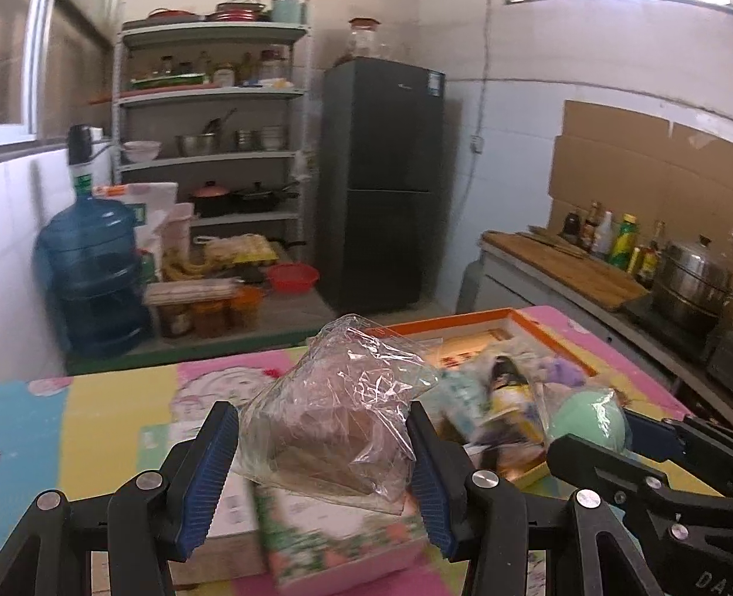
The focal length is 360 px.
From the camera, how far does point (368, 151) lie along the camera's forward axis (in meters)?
1.795

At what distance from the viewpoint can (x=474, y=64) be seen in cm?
176.1

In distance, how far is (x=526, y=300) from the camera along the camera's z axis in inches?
45.08

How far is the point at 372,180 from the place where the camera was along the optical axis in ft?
6.168

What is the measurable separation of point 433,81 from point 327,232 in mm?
1096

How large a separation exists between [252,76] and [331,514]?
222.1cm

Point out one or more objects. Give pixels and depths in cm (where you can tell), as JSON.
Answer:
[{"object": "dark fridge", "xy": [381, 182], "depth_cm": 190.7}, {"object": "steamer pot", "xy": [694, 281]}, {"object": "water jug", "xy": [92, 278]}]

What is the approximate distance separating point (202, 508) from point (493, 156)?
2090mm

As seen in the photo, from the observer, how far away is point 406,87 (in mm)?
1684

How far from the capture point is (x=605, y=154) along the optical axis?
1.207 meters

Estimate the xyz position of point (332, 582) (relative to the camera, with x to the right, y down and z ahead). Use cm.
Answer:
(-1.3, 15.3, 15.0)

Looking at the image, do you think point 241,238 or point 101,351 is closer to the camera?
point 101,351

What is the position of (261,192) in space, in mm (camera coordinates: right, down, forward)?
(-566, -588, 1886)

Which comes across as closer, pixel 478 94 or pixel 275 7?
pixel 275 7

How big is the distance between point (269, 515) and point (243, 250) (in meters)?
1.317

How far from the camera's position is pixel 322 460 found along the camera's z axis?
8.7 centimetres

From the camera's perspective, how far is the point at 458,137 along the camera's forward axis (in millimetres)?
2033

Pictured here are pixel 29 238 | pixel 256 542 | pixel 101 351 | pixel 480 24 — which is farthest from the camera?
pixel 480 24
